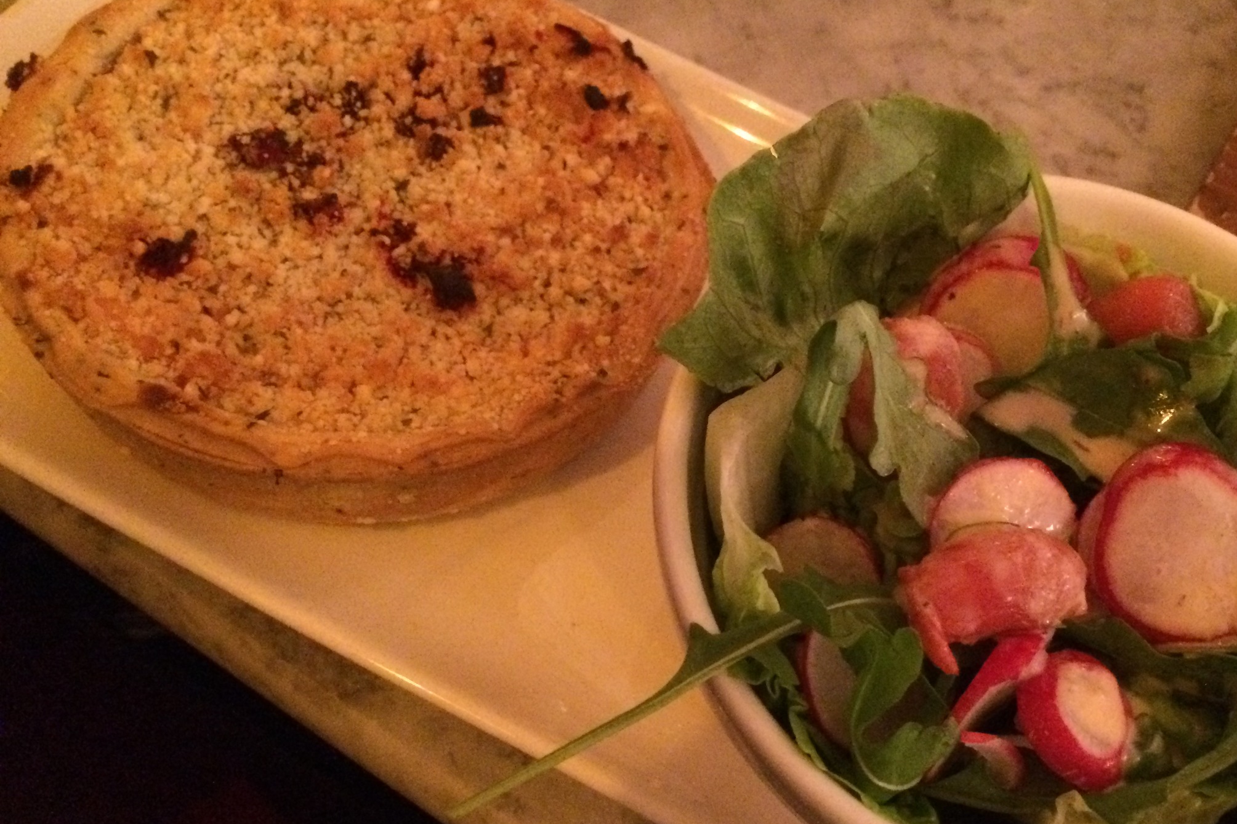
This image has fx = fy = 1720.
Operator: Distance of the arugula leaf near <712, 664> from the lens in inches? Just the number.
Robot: 10.9
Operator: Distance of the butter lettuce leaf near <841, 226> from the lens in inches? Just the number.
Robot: 12.2
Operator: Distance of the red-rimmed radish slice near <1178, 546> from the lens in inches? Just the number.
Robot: 11.2
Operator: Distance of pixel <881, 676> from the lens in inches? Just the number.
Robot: 10.7
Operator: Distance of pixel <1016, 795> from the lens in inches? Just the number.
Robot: 11.1
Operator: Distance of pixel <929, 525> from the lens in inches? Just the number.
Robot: 11.6
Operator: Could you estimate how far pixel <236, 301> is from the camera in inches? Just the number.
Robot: 14.6
